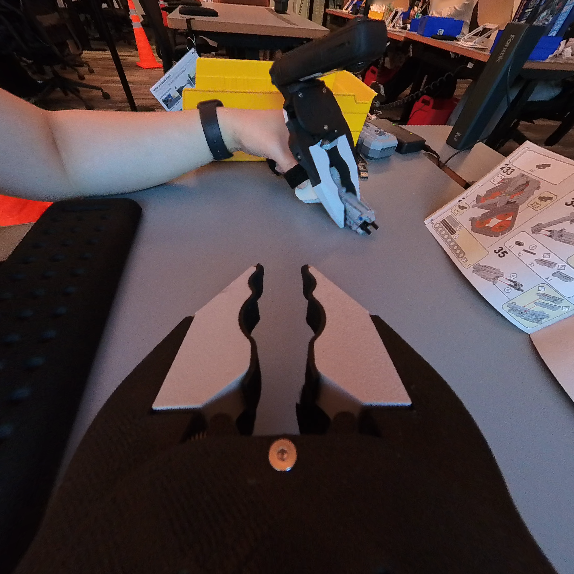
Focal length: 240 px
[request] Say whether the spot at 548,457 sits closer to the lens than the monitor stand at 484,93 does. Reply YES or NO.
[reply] YES
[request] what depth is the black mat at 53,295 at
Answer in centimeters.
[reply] 20.1 cm
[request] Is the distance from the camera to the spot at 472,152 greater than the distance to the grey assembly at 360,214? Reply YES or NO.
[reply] YES
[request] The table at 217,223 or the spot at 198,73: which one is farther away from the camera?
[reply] the spot at 198,73
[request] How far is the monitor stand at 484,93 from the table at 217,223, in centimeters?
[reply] 54.2 cm
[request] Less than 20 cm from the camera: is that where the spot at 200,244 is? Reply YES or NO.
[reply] NO
